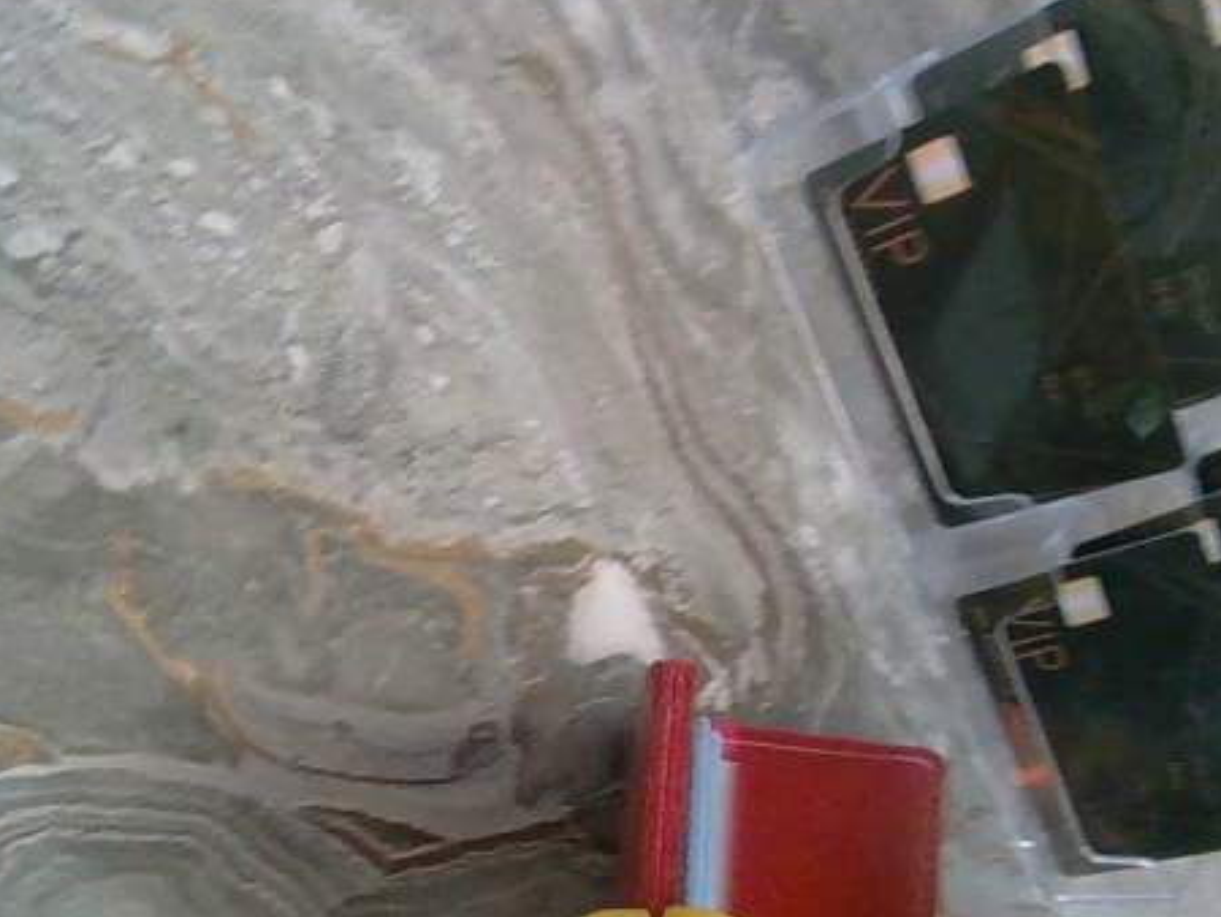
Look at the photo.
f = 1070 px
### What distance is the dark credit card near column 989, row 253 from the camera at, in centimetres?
It's roughly 21.5 centimetres from the lens.

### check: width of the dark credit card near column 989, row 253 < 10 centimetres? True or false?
true

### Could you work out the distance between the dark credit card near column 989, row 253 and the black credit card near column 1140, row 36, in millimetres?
Roughly 47 millimetres.

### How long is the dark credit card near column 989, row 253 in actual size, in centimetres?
Roughly 8.3 centimetres at its longest.

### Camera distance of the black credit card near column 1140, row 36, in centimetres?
Looks like 20.1 centimetres.

